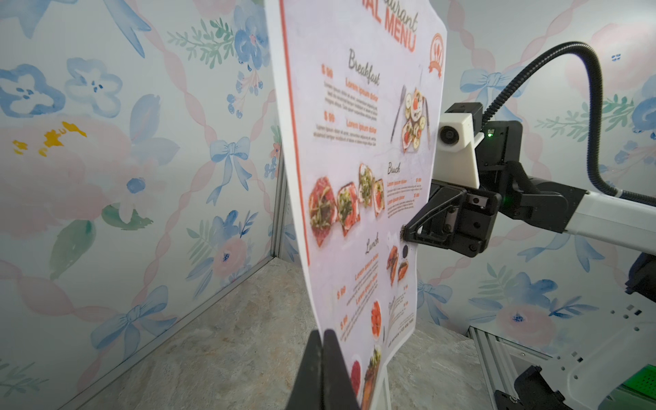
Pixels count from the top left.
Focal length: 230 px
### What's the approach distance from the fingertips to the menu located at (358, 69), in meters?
0.066 meters

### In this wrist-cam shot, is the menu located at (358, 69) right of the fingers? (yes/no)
yes

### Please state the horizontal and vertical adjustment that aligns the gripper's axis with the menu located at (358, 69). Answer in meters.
right by 0.017 meters / up by 0.095 meters

